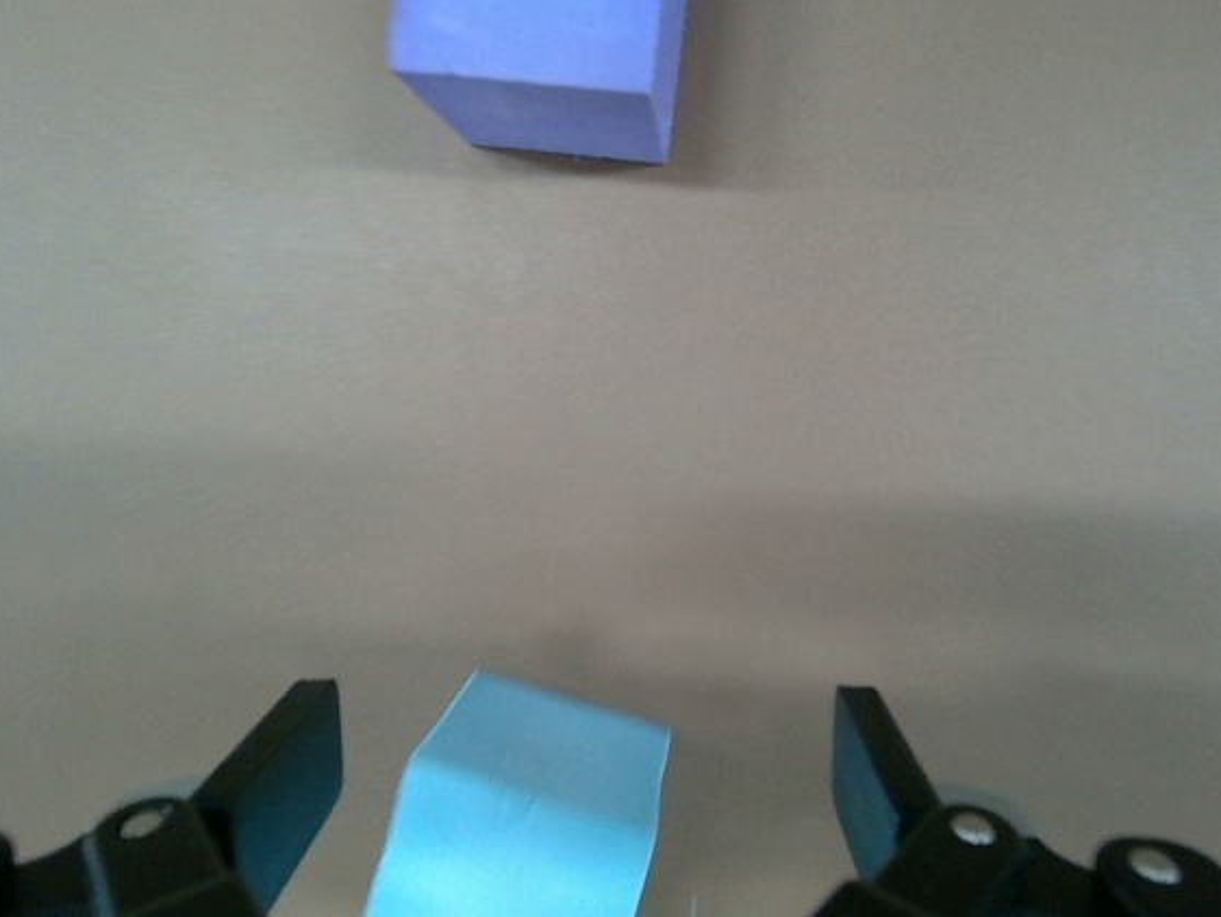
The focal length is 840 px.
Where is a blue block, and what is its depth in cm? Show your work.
Location: (526, 811)
Opposite edges: (401, 787), (652, 858)
Span in pixels = √((652 - 401)² + (858 - 787)²) = 261 px
Physical span ≈ 5.6 cm
Distance from the camera = focal length · physical span / span in pixels = 840 · 5.6 / 261 = 18.0 cm
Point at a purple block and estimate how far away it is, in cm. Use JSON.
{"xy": [544, 3], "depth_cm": 17.8}
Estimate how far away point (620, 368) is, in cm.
24.4
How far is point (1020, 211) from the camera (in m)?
0.235
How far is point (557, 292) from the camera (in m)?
0.244
